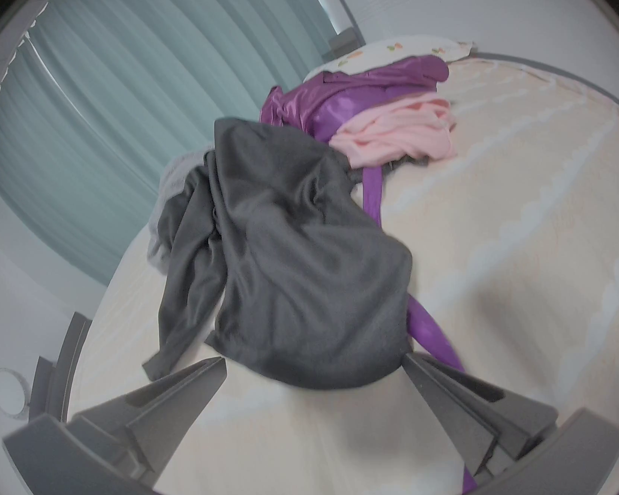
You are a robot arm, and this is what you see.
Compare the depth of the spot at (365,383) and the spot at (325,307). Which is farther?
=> spot at (325,307)
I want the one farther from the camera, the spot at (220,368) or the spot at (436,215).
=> spot at (436,215)
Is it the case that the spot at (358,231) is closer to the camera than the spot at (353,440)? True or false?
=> false
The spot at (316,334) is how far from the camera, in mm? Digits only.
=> 103
